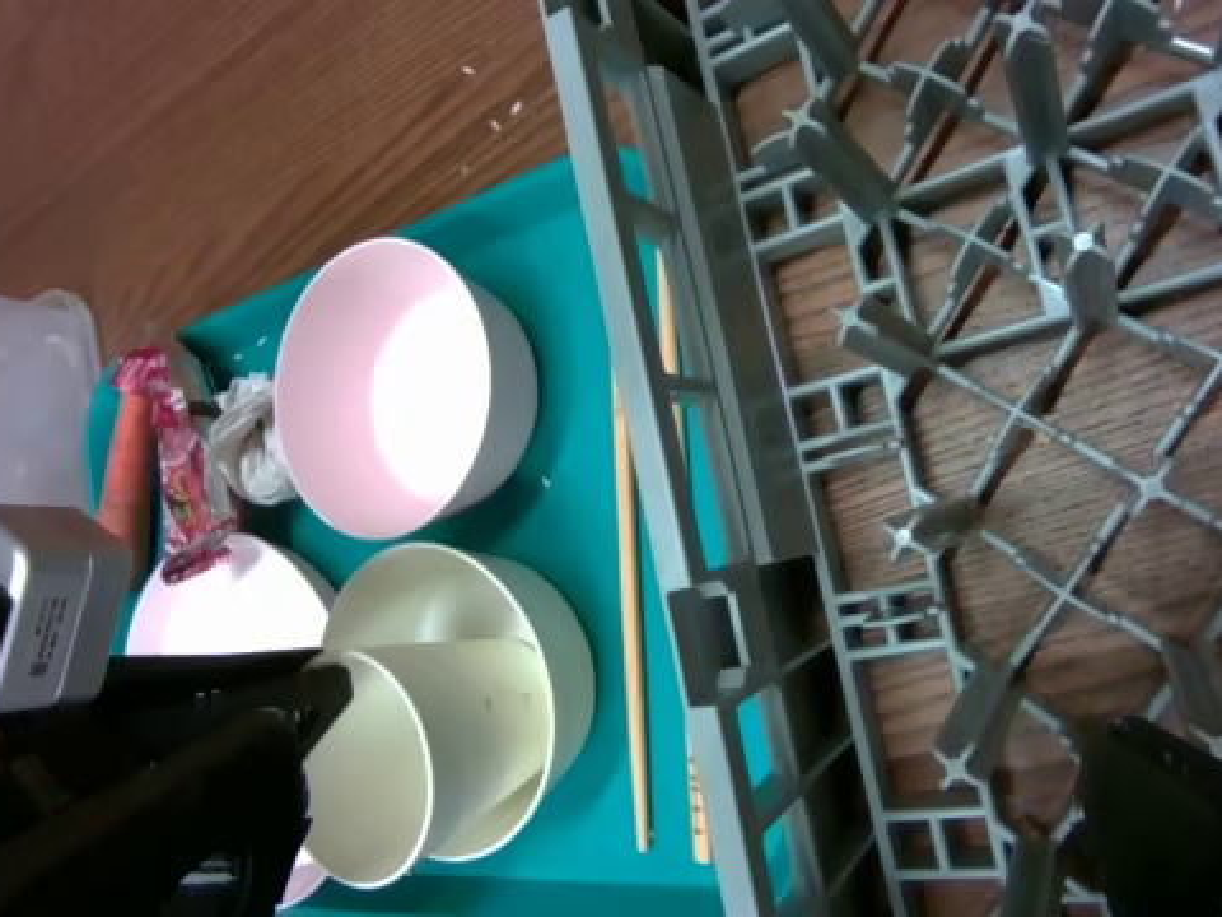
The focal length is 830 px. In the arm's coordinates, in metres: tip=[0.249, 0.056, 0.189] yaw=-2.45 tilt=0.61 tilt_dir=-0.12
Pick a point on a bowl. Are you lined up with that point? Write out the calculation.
Bowl: pixel (403, 360)
Going straight down, the gripper lands at: (944, 569)
Offset right in the picture ~ -0.239 m
Offset up in the picture ~ 0.076 m
Picture right, in the arm's axes = (cos(yaw), sin(yaw)) = (cos(-2.45), sin(-2.45)) = (-0.770, -0.638)
Picture up, in the arm's axes = (-sin(yaw), cos(yaw)) = (0.638, -0.770)
Move = offset right * picture right + offset up * picture up = -0.239 * (-0.770, -0.638) + 0.076 * (0.638, -0.770) = (0.233, 0.094) m
New position = tip + move = (0.249, 0.056) + (0.233, 0.094) = (0.482, 0.150) m
Distance to move = sqrt(0.233**2 + 0.094**2) = 0.251 m
Lined up (within 0.02 m)? 0.251 >= 0.02, so no
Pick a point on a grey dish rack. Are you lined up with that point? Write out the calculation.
Grey dish rack: pixel (782, 635)
Going straight down, the gripper lands at: (944, 569)
Offset right in the picture ~ -0.044 m
Offset up in the picture ~ -0.020 m
Picture right, in the arm's axes = (cos(yaw), sin(yaw)) = (cos(-2.45), sin(-2.45)) = (-0.770, -0.638)
Picture up, in the arm's axes = (-sin(yaw), cos(yaw)) = (0.638, -0.770)
Move = offset right * picture right + offset up * picture up = -0.044 * (-0.770, -0.638) + (-0.020) * (0.638, -0.770) = (0.021, 0.043) m
New position = tip + move = (0.249, 0.056) + (0.021, 0.043) = (0.270, 0.099) m
Distance to move = sqrt(0.021**2 + 0.043**2) = 0.048 m
Lined up (within 0.02 m)? 0.048 >= 0.02, so no
